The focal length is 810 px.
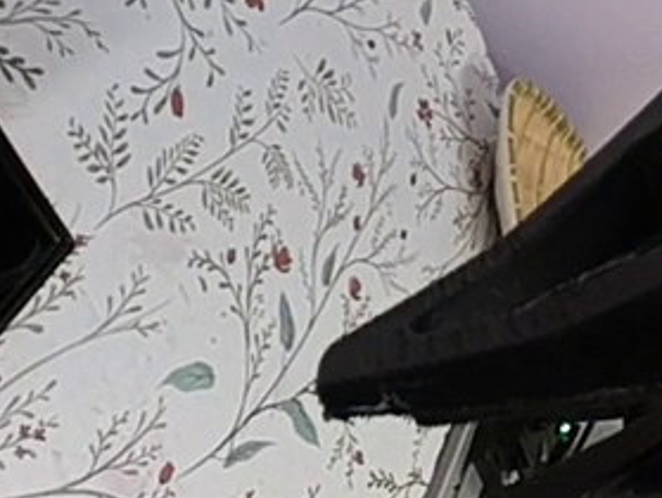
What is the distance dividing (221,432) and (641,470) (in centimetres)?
18.0

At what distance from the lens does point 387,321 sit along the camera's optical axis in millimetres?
114

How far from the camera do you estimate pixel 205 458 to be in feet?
0.906

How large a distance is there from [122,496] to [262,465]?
0.072m

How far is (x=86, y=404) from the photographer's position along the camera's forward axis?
0.775 feet

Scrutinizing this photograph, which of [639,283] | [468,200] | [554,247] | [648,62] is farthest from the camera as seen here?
[648,62]

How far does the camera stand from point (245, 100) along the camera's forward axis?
32.3 centimetres

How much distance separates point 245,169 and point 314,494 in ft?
0.448

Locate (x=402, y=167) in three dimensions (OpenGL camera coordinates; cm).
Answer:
(3.9, 4.4, -43.5)

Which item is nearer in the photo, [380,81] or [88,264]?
[88,264]

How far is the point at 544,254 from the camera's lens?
4.65 inches

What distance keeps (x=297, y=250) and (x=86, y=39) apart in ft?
0.432

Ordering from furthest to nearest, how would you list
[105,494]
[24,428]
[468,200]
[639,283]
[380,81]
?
[468,200], [380,81], [105,494], [24,428], [639,283]

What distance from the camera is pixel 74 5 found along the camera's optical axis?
25.0cm

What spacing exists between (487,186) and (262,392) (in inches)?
11.14

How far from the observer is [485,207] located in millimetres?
527

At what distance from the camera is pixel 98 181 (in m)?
0.251

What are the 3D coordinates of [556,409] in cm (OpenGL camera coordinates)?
(2.8, -2.0, -9.6)

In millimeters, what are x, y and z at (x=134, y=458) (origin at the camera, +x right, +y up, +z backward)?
(-62, -68, -248)

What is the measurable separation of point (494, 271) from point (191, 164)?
193 mm

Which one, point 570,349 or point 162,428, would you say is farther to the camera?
point 162,428

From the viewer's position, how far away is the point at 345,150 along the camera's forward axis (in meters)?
0.385

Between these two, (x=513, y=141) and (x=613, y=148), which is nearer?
(x=613, y=148)
